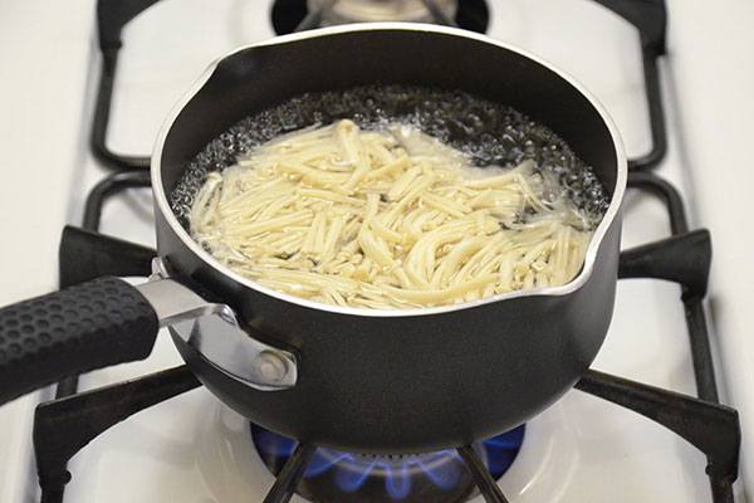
### Pixel (337, 89) and pixel (445, 315): which is further from the camera?
Pixel (337, 89)

### Pixel (398, 101) and the pot rim @ (392, 313): which is further from the camera?
Pixel (398, 101)

### Depth estimate for pixel (510, 187), please. Give it in cm.
Roughly 71.0 centimetres

